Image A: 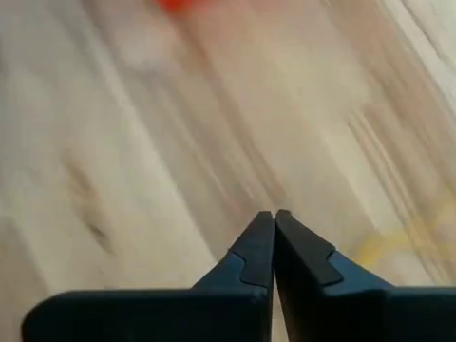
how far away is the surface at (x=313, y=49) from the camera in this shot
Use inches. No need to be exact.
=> 7 in
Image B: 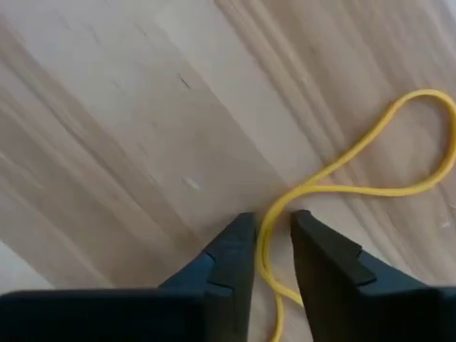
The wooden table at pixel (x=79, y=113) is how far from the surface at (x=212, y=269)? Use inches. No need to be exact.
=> 3 in
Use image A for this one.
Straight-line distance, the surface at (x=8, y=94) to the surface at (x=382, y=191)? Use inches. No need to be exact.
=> 9 in
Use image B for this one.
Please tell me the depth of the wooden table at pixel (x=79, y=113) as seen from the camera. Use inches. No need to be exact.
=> 4 in
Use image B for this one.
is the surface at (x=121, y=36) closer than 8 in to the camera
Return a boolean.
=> True
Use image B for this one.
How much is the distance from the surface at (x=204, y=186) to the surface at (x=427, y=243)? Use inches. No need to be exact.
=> 3 in
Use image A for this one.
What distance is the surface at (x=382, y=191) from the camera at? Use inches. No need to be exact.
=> 7 in
